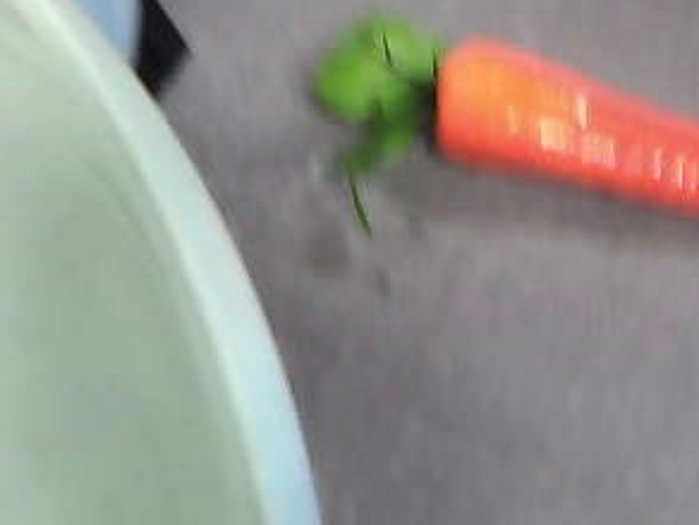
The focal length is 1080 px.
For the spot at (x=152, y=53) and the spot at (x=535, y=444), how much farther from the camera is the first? 7.2 centimeters
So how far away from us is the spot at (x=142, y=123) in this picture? 10.6 centimeters
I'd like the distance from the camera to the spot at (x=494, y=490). 35.5 centimeters
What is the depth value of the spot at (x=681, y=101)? 39.0 centimeters
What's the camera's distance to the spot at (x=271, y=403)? 10.1 centimeters
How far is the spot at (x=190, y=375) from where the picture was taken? 13.7 centimeters
